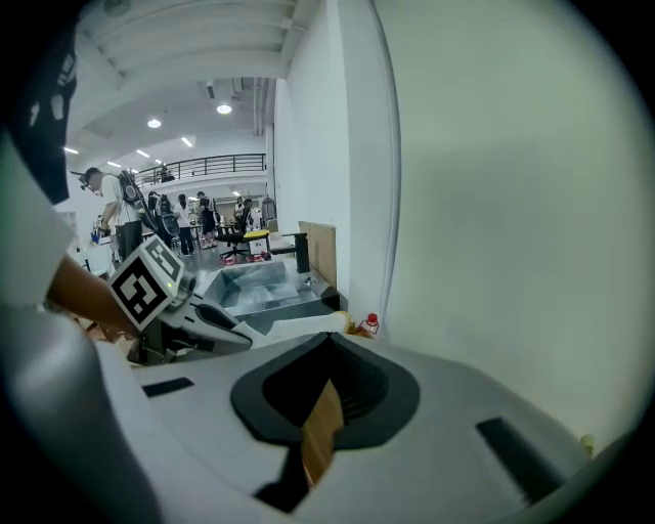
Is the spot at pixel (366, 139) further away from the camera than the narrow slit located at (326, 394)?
yes
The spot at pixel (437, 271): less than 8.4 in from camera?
no
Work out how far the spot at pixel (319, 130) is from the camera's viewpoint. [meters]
Somewhere near 0.553 m.
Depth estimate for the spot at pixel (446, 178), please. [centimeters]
It's roughly 31.1 cm from the lens.
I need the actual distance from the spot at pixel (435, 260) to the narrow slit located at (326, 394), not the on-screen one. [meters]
About 0.438 m, straight-line.
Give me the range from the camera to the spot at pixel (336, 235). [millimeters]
That's 534 mm.
